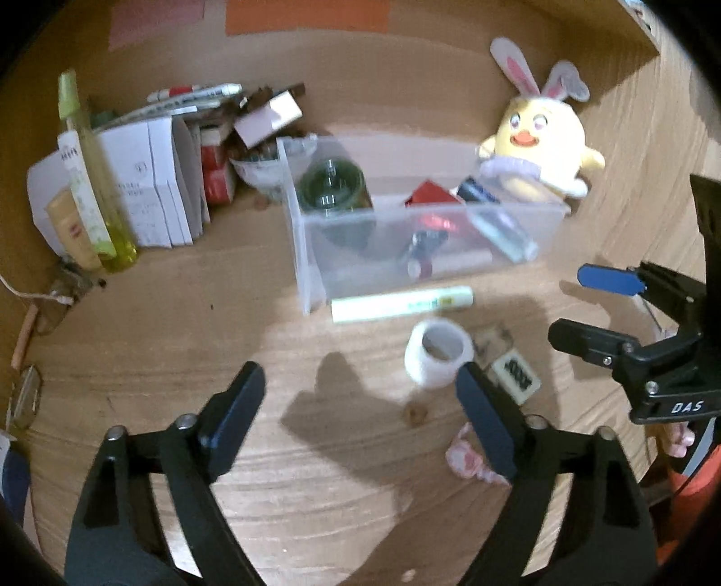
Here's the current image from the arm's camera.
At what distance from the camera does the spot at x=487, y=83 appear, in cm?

Close to 31.2 cm.

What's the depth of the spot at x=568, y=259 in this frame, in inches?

The depth is 10.7 in.

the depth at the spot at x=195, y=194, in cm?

Estimated at 23.0 cm.

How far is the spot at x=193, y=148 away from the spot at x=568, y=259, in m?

About 0.436 m, straight-line.

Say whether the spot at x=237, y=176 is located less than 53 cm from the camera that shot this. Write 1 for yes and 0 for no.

1

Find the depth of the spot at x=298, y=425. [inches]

5.5 in or so.

